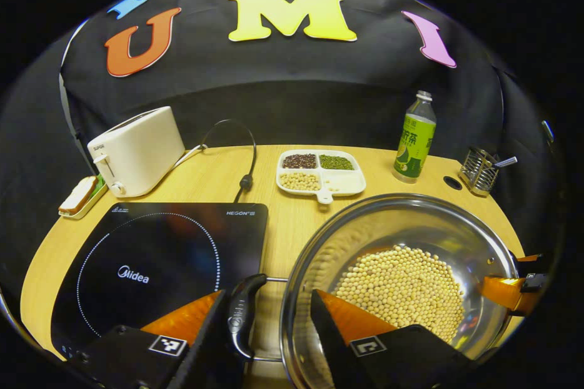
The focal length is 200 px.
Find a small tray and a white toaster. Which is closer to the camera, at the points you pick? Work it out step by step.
Small tray: pixel (341, 182), depth: about 32.7 cm
White toaster: pixel (135, 150), depth: about 28.8 cm
Comparison: 28.8 < 32.7
Closer: white toaster
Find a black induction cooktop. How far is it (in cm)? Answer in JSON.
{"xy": [166, 252], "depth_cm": 18.7}
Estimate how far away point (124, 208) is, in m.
0.25
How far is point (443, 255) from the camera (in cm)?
17.6
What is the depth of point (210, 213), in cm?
23.3
